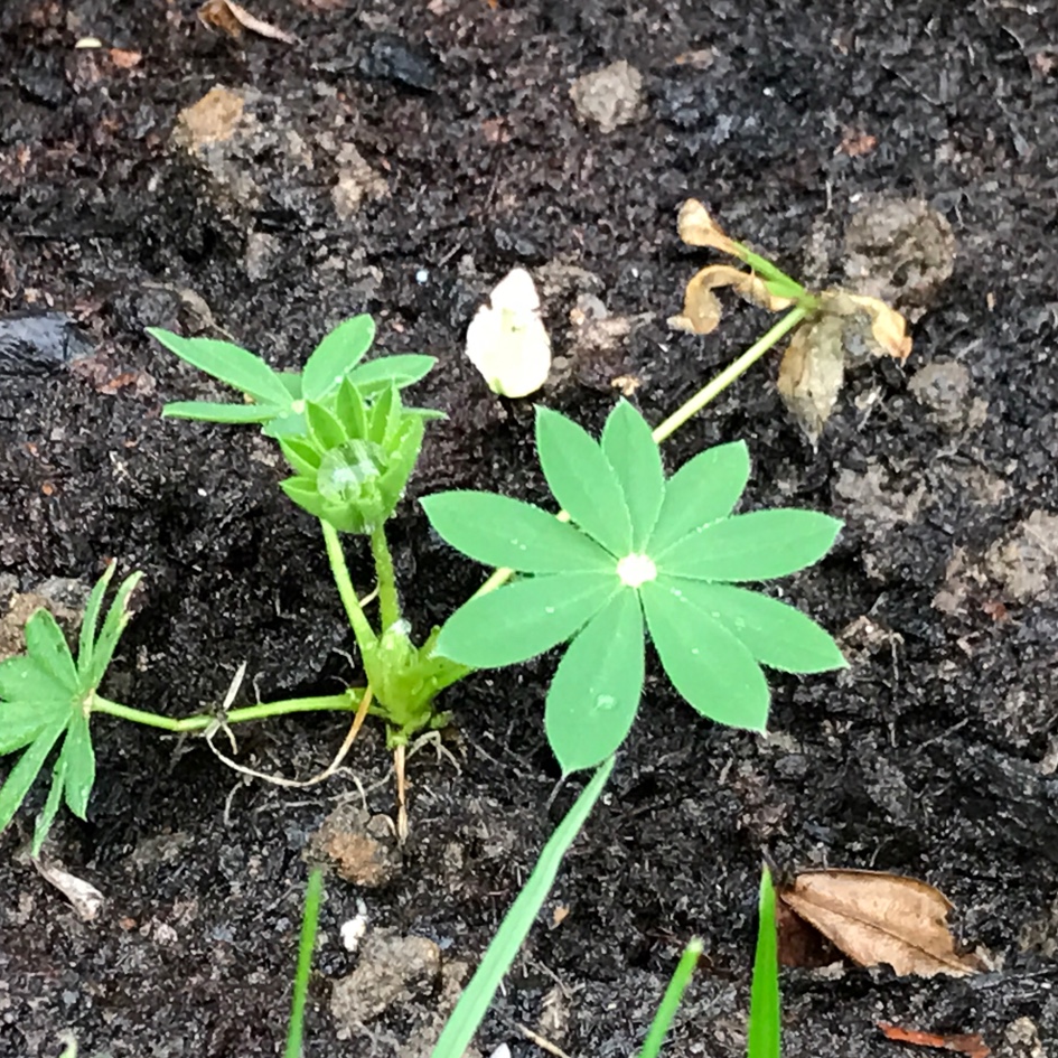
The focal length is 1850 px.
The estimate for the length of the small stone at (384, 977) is 0.5 in.
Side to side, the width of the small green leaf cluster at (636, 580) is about 1.7 in.
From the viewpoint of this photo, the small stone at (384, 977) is 7.8 in away.
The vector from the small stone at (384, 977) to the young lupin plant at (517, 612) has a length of 1.7 in.
